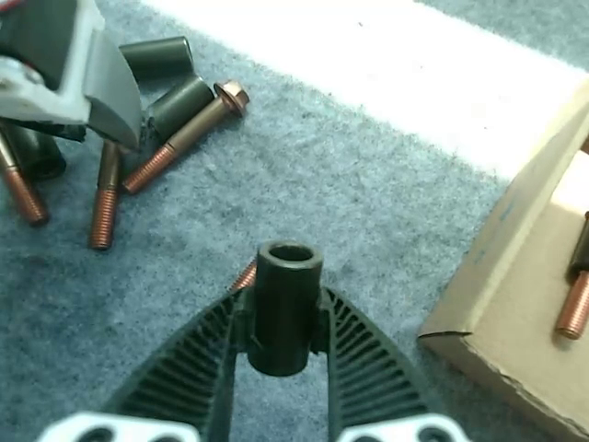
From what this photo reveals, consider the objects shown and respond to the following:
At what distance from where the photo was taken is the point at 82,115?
14.6 centimetres

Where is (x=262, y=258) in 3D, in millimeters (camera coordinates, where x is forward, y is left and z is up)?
(117, 12, -10)

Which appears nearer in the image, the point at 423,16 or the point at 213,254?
the point at 213,254

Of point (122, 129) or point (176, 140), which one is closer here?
point (122, 129)

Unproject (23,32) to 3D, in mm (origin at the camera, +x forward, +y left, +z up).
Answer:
(114, 78, 52)

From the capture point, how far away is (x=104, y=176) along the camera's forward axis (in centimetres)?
19.4

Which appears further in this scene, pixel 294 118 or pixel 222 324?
pixel 294 118

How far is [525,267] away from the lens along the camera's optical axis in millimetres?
197

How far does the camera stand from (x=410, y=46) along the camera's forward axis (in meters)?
0.236

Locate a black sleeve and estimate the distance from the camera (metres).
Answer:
(287, 298), 0.114 metres

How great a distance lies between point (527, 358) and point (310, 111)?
15.6 centimetres

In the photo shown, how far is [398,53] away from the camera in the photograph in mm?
235

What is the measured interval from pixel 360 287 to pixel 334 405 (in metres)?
0.110

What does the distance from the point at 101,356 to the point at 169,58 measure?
0.146 metres

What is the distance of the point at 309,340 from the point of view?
122 mm

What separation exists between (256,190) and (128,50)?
96 mm

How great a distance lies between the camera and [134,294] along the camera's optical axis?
0.611 ft

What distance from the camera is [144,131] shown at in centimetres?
21.1
